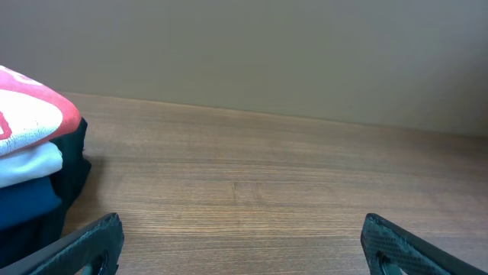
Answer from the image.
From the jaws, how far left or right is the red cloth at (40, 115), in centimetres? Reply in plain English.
I need to move sideways to line up with the red cloth at (40, 115), and the move is 16.0 centimetres to the left.
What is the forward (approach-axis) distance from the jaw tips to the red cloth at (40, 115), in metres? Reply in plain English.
The red cloth at (40, 115) lies ahead of the gripper tips, along the gripper axis, by 0.110 metres.
